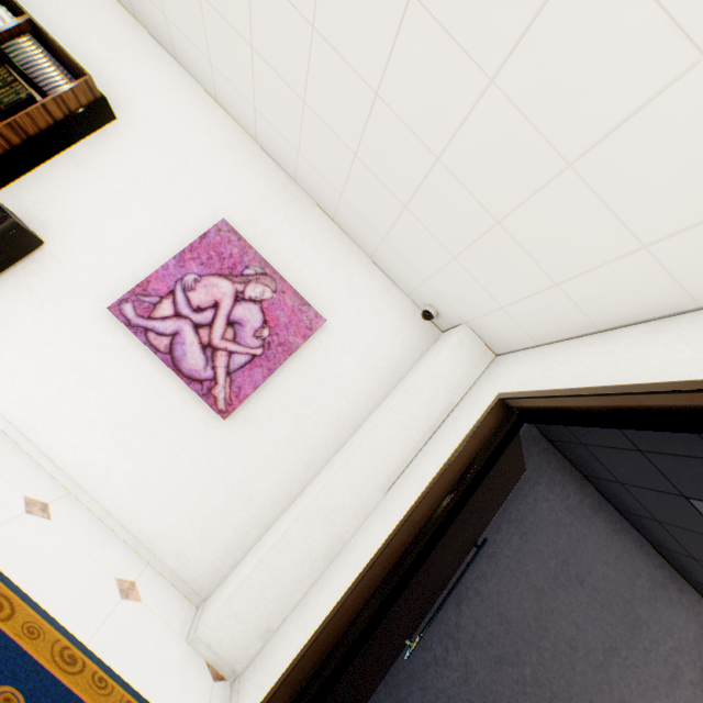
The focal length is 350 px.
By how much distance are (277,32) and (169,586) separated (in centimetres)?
377

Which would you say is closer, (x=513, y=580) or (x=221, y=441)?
(x=221, y=441)

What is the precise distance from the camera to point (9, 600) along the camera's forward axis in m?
1.56

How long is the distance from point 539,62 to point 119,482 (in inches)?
136

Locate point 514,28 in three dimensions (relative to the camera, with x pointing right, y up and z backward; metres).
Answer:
(0.62, 1.23, -1.34)

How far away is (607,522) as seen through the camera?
351cm

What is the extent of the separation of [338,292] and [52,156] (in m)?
2.55

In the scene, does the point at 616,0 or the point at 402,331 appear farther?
the point at 402,331

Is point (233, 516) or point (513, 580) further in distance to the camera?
point (513, 580)

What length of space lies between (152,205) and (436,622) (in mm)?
4272

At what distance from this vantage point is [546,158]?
1.60 metres

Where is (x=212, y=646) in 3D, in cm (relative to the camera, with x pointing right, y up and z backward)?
(-89, -189, -225)

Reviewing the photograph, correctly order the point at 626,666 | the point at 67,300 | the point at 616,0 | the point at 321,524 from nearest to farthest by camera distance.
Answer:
the point at 616,0 → the point at 321,524 → the point at 67,300 → the point at 626,666

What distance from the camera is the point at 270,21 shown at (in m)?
2.13

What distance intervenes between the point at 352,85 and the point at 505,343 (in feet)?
6.83

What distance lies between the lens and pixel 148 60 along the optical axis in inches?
125

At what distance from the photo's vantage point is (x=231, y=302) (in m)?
2.94

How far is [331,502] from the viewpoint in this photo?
8.37 feet

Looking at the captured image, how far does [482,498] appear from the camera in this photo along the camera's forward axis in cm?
251

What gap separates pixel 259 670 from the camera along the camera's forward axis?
6.99 feet

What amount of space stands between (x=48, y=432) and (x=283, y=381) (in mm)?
1719

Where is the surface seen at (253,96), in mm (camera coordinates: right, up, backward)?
(-781, 2028, -2791)

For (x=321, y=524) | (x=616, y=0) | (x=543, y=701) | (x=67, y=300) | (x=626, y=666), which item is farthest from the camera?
(x=626, y=666)
